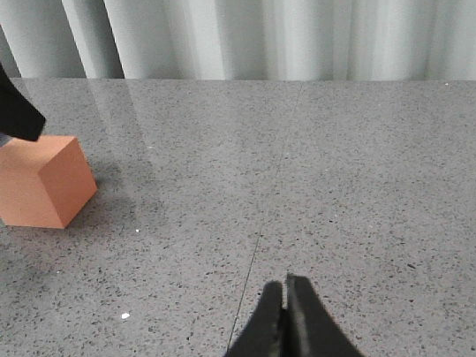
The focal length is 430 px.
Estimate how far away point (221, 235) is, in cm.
37.2
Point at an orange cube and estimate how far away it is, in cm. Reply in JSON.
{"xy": [48, 183], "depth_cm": 36.9}
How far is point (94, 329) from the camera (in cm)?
30.2
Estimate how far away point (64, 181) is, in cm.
38.7
